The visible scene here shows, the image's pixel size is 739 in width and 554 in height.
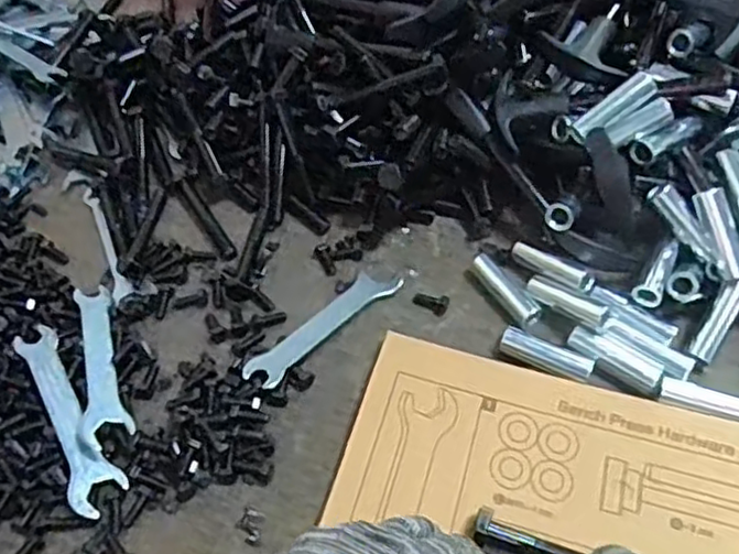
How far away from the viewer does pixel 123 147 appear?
0.495 metres

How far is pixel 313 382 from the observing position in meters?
0.406

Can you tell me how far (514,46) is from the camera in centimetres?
46.4

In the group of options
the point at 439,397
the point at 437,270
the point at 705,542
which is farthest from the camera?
the point at 437,270

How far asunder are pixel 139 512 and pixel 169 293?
0.134m

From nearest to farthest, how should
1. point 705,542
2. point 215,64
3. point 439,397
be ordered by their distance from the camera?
point 705,542
point 439,397
point 215,64

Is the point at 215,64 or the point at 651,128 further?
the point at 215,64

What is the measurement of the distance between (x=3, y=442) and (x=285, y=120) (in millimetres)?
246

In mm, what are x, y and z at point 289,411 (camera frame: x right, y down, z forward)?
(-43, 72, 395)

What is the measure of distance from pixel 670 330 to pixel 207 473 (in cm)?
26.3

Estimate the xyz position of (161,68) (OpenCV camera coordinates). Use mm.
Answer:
(-149, -149, 522)

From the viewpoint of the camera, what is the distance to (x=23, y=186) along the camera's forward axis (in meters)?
0.498

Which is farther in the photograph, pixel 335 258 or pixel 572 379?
pixel 335 258

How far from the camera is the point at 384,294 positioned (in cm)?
43.6

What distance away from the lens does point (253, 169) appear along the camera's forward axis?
1.641 feet

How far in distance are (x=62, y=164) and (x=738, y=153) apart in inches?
17.40

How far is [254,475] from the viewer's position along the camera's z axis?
37.0 centimetres

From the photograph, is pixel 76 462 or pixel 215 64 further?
pixel 215 64

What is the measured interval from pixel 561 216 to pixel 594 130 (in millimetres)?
50

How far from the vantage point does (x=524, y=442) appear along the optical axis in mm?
371

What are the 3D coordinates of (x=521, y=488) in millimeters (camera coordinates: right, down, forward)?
(74, 103, 357)

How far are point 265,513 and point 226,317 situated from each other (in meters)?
0.121

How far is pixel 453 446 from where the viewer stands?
37.0cm
